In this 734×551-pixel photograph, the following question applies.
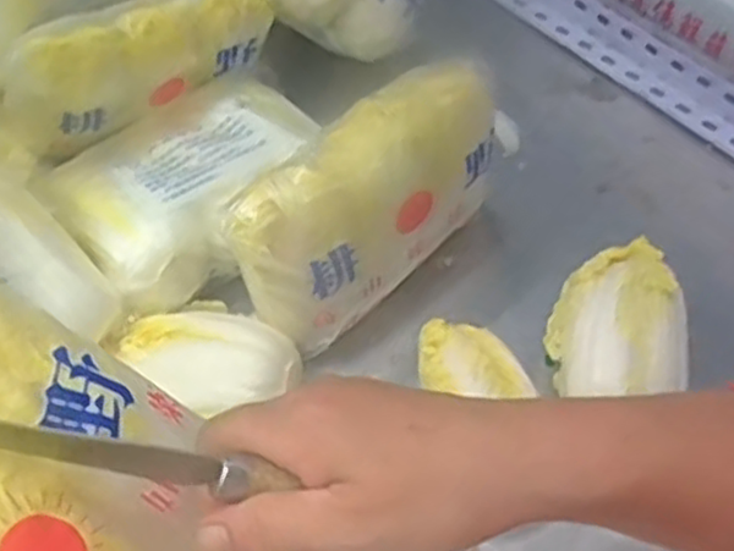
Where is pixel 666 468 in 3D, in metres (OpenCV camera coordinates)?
(0.102, 0.066, 0.285)

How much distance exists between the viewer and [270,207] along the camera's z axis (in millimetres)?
467

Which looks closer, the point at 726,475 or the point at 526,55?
the point at 726,475

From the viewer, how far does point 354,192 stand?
1.570ft

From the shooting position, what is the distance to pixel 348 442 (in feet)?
0.916

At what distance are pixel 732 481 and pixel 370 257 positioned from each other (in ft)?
0.871

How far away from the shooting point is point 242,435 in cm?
29.7

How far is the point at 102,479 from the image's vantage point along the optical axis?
0.296 metres

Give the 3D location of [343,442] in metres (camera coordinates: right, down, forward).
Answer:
(-0.008, 0.056, 0.279)

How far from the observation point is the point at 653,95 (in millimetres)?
656

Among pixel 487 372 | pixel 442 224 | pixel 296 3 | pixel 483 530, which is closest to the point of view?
pixel 483 530

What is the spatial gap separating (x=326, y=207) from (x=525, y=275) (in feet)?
0.591

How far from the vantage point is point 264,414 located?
0.293 meters

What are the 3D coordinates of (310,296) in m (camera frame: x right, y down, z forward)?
(-0.034, 0.013, 0.503)

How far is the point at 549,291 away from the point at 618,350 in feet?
0.373

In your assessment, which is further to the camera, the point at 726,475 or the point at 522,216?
the point at 522,216

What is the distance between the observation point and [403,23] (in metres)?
0.650

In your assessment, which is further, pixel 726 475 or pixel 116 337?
pixel 116 337

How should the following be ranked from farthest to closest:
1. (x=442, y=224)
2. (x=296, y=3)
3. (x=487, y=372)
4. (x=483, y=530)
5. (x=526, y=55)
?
(x=526, y=55) → (x=296, y=3) → (x=442, y=224) → (x=487, y=372) → (x=483, y=530)

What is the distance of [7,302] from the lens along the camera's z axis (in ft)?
0.990

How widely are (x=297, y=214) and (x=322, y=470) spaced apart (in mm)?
215

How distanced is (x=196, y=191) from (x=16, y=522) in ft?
1.033

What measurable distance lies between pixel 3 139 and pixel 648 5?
1.948 ft
